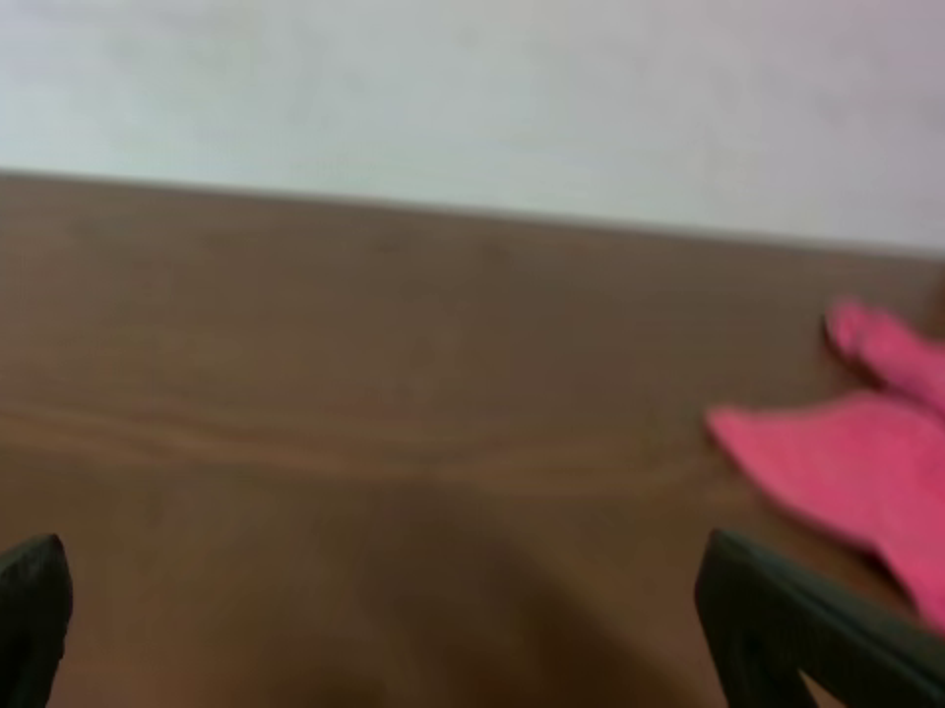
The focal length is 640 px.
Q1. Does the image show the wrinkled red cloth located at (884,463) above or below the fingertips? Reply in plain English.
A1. The wrinkled red cloth located at (884,463) appears above the fingertips in the image.

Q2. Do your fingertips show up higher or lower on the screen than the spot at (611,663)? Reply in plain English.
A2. In the picture, the fingertips appear higher than the spot at (611,663).

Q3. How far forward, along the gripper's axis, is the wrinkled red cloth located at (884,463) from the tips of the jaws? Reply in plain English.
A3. Only counting the approach direction, the wrinkled red cloth located at (884,463) is forward of the fingertip plane by 22.4 centimeters.

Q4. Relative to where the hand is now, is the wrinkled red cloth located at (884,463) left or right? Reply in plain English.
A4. Measured against the claw, the wrinkled red cloth located at (884,463) lies right.

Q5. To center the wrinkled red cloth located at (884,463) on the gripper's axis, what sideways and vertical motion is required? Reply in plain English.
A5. The alignment correction needed for the wrinkled red cloth located at (884,463) in the gripper's frame is 28.0 centimeters right and 13.1 centimeters down.

